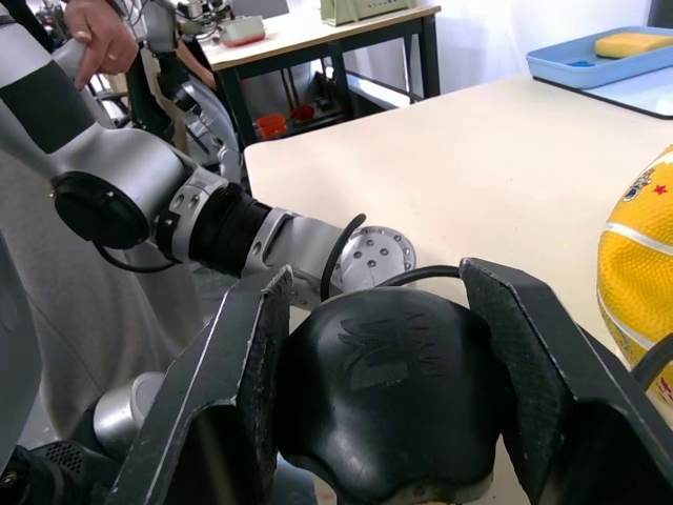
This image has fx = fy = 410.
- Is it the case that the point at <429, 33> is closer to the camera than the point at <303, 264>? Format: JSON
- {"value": false}
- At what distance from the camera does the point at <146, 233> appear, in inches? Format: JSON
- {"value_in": 11.1}
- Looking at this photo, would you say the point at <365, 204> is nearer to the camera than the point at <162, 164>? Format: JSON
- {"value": false}
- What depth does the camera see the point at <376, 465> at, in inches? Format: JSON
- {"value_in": 2.4}
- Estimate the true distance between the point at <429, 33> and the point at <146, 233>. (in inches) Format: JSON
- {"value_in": 53.2}
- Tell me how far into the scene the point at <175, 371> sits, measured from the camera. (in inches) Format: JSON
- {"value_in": 2.5}
